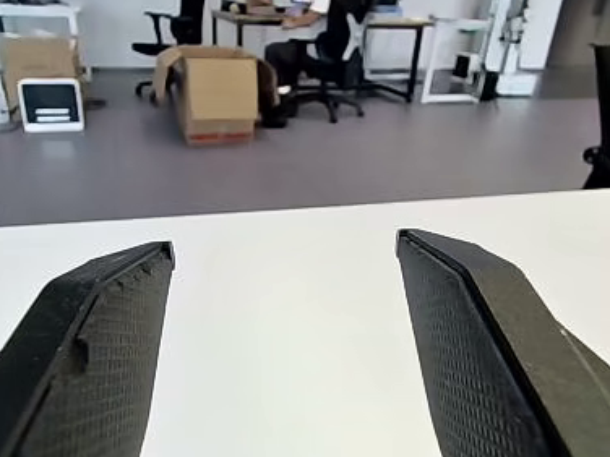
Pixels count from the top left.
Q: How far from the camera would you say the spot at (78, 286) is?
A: I'd estimate 2.7 inches.
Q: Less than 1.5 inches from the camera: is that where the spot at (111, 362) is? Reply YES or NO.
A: NO.
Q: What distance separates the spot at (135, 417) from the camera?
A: Approximately 3.1 inches.
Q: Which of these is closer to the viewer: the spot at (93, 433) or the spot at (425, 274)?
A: The nearer one is the spot at (93, 433).
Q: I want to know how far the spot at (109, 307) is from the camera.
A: 2.8 inches.
